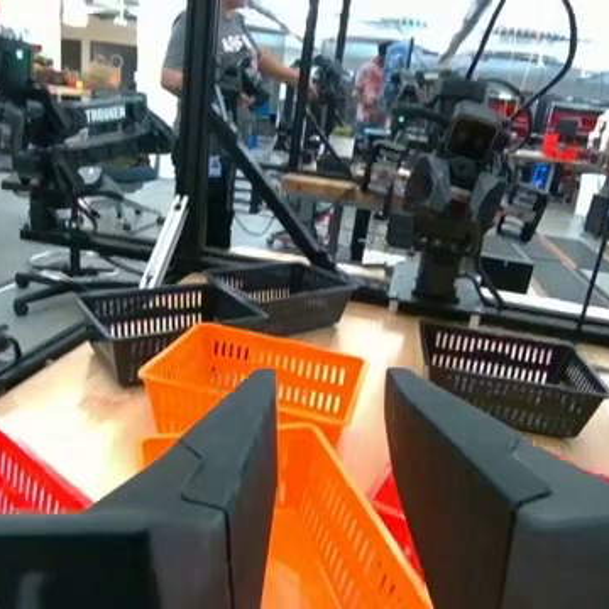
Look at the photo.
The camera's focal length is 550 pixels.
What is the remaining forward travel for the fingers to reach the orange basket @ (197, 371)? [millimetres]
325 millimetres

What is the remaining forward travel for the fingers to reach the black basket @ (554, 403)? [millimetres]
307 millimetres

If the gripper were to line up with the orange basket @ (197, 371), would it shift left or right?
left

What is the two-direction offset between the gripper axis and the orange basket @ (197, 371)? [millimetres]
90 millimetres to the left, 166 millimetres down

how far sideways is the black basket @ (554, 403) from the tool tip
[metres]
0.216 metres to the right

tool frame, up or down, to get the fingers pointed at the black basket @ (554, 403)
down

